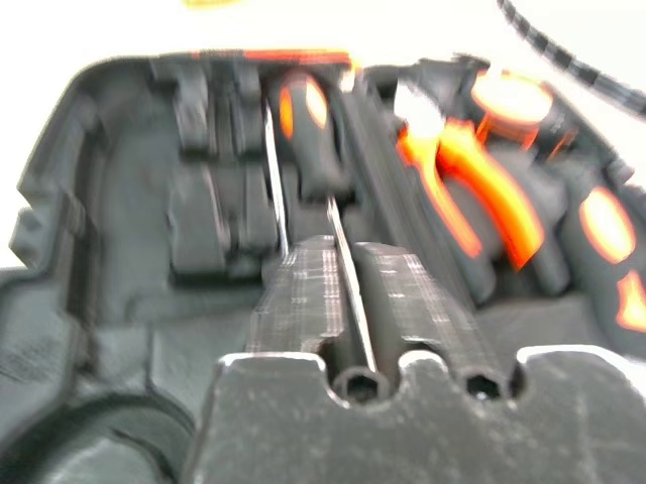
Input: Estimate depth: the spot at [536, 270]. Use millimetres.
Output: 169 millimetres
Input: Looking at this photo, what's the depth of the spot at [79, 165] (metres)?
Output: 0.171 metres
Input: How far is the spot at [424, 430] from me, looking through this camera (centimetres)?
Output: 4.9 centimetres
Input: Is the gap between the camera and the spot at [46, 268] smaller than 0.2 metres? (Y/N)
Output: Y
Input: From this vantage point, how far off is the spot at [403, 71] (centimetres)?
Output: 25.7 centimetres
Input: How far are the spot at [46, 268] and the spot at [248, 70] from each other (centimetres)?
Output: 15.5 centimetres
